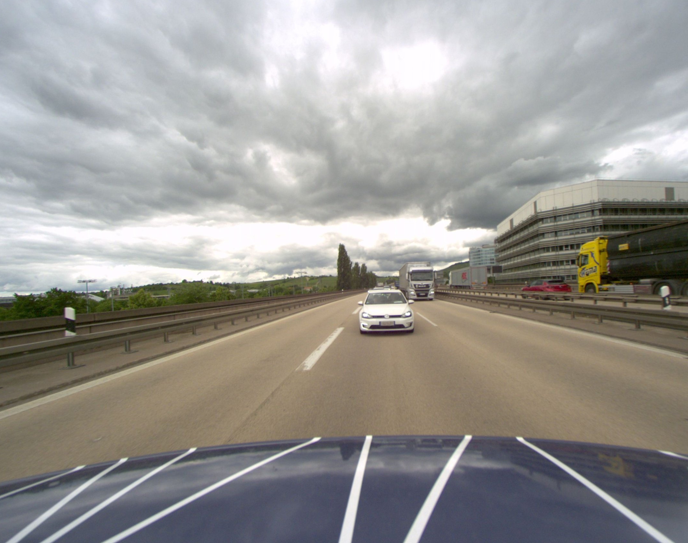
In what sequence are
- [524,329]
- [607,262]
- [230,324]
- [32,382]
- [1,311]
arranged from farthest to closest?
[1,311] → [607,262] → [230,324] → [524,329] → [32,382]

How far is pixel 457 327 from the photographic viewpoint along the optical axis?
1097cm

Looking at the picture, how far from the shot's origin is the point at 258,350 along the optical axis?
329 inches

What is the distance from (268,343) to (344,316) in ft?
25.2

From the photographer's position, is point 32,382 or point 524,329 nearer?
point 32,382

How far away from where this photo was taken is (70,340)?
739 centimetres

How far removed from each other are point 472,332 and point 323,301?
2411 centimetres

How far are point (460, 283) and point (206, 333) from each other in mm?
47007

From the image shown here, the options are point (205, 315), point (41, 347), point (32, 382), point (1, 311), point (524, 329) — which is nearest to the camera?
point (32, 382)

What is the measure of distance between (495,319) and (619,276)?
9778mm

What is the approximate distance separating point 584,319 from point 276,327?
40.5 ft

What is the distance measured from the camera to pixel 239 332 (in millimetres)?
11644

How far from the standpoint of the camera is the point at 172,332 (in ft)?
28.7

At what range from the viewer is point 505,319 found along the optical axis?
12419 mm

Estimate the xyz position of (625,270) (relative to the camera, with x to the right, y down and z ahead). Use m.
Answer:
(16.14, -0.08, 15.40)

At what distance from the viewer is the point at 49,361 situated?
18.5 feet

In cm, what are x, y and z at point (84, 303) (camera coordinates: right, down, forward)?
(-4593, 597, 5687)

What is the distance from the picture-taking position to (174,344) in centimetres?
945

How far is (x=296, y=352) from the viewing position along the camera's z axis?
7.84 metres

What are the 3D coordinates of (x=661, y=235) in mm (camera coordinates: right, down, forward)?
(15610, -1768, 13151)

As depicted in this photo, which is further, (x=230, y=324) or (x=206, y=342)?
(x=230, y=324)

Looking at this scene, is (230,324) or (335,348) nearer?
(335,348)

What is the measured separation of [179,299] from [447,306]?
188 feet
